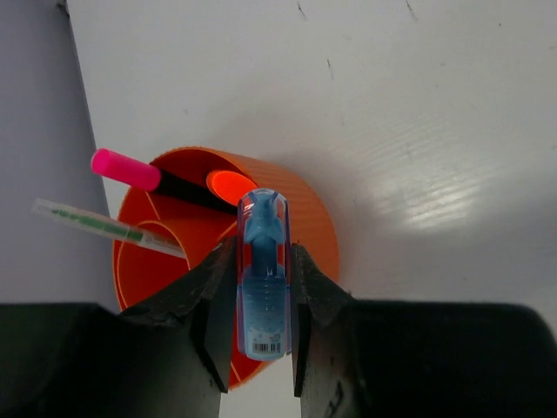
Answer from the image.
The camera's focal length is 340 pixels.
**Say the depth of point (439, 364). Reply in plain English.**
Maybe 30 millimeters.

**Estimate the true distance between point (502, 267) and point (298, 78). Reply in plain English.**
The distance is about 197 millimeters.

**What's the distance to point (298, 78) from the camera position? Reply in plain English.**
Roughly 273 millimeters from the viewpoint.

